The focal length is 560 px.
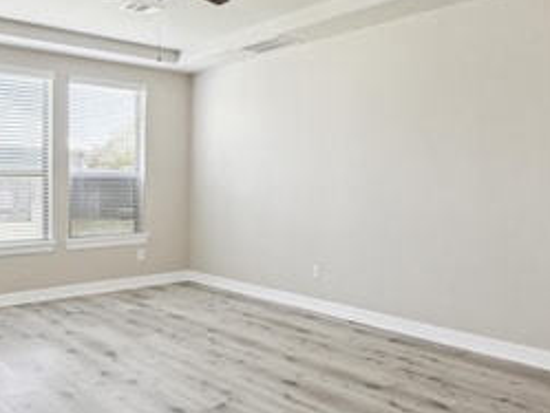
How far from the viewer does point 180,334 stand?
4.59m

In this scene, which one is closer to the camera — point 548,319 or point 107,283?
point 548,319

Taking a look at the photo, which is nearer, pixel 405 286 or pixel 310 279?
pixel 405 286

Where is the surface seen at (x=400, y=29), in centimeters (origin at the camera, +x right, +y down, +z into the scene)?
(103, -145, 448)

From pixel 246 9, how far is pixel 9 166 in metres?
2.83

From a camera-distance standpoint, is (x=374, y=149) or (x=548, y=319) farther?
(x=374, y=149)

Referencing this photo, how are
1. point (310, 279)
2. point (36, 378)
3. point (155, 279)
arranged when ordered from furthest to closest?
point (155, 279), point (310, 279), point (36, 378)

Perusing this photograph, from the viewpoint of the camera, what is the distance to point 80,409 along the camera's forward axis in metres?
3.13

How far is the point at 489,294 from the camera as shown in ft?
13.1

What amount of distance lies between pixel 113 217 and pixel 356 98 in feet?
10.3

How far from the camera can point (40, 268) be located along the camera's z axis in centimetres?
585

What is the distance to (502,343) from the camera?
154 inches

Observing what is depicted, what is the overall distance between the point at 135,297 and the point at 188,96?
8.22ft

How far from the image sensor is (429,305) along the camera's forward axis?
437 cm

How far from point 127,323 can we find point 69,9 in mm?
2712

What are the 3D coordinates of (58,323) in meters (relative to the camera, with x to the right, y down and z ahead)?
(-1.84, 0.98, 4.94)

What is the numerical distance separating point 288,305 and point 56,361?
90.2 inches

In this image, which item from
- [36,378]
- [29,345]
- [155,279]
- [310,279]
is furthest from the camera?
[155,279]

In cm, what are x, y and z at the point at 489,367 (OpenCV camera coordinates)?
(143, 106, 373)

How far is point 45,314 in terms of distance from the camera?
5.24 m

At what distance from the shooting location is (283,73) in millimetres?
5601

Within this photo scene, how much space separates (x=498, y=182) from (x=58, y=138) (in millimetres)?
4336

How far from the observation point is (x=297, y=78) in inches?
215
